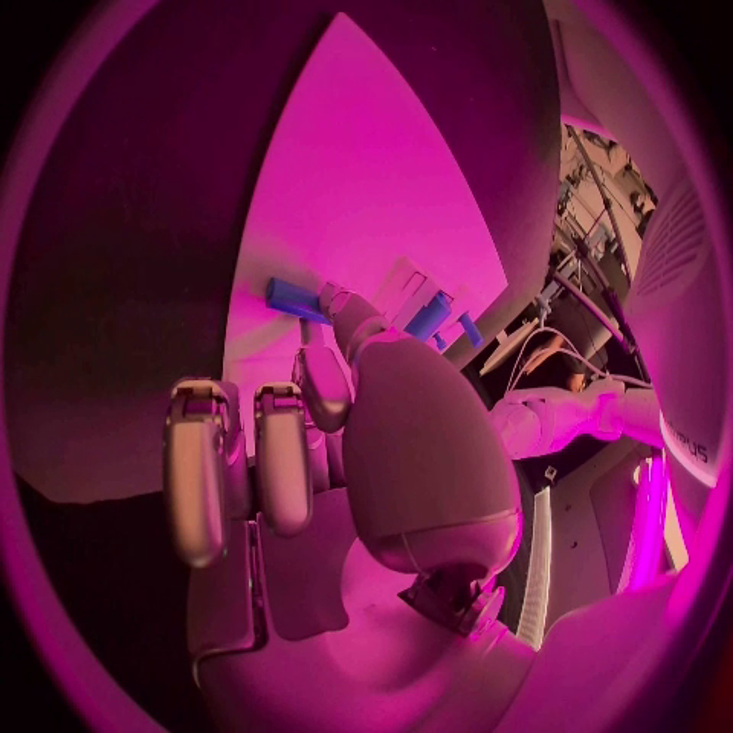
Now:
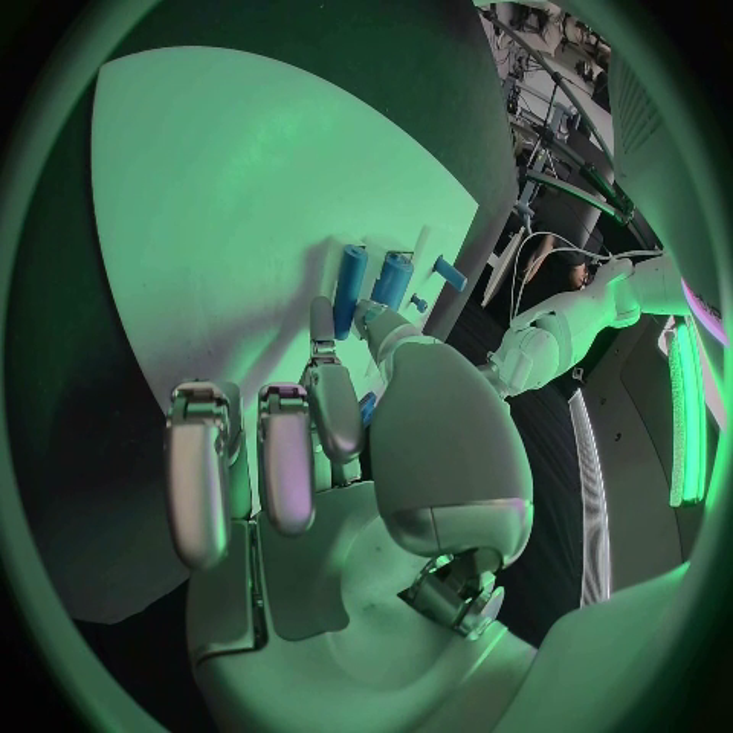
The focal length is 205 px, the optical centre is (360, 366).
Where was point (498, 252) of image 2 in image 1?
[508, 332]
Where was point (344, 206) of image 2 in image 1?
[423, 241]
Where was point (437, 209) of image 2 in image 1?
[477, 274]
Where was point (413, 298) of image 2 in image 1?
[436, 335]
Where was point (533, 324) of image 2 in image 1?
[524, 403]
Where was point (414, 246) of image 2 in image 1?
[454, 295]
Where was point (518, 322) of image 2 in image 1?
[511, 396]
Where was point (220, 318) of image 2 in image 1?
[314, 270]
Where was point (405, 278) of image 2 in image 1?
[443, 316]
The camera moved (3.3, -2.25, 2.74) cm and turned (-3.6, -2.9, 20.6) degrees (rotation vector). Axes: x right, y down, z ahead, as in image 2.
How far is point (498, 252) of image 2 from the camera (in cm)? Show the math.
Same point in image 1: (508, 332)
Lens distortion: too large to triangulate
Depth ≈ 130.3 cm
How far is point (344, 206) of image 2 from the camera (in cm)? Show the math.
Same point in image 1: (423, 241)
Lens distortion: too large to triangulate
Depth ≈ 10.7 cm
